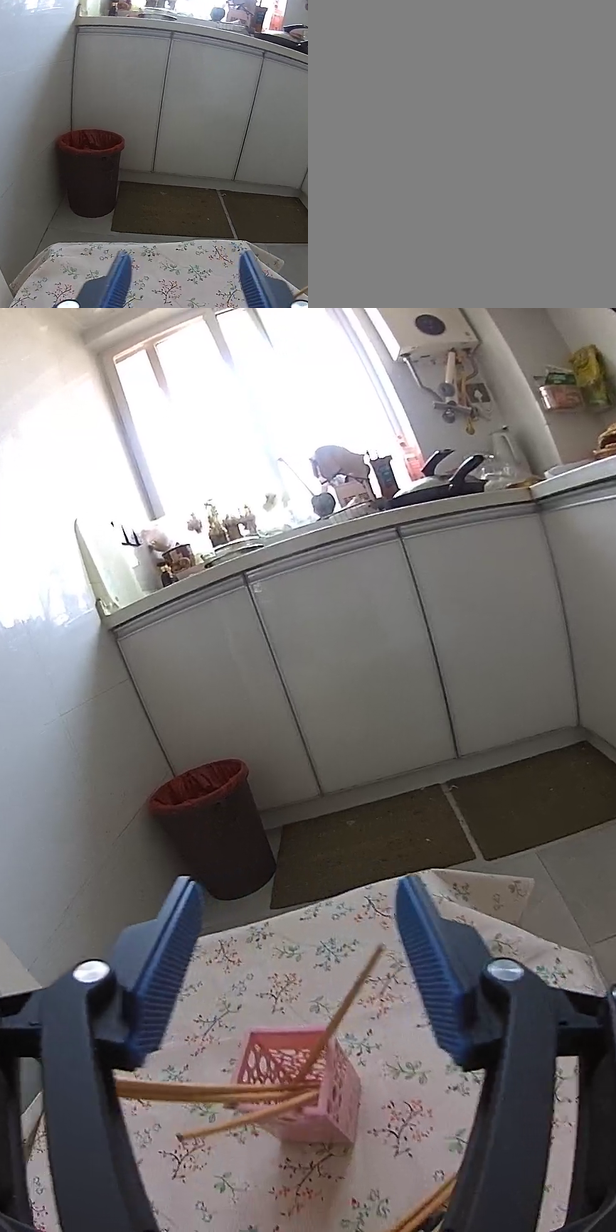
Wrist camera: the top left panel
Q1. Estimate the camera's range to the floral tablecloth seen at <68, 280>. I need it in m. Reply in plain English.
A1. Relative to the camera, the floral tablecloth seen at <68, 280> sits at a depth of 0.439 m.

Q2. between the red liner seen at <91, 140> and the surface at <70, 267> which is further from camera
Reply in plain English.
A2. Comparing the red liner seen at <91, 140> with the surface at <70, 267>, the object at greater depth is the red liner seen at <91, 140>.

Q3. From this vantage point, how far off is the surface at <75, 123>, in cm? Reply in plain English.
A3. Looking through the camera, the surface at <75, 123> is about 117.4 cm away.

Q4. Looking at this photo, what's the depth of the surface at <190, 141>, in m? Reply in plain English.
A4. From where the picture was taken, the surface at <190, 141> is about 1.197 m away.

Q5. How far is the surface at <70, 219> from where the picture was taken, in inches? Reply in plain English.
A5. The distance between the lens and the surface at <70, 219> is 40.1 in.

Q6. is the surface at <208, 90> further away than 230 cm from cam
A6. Nope.

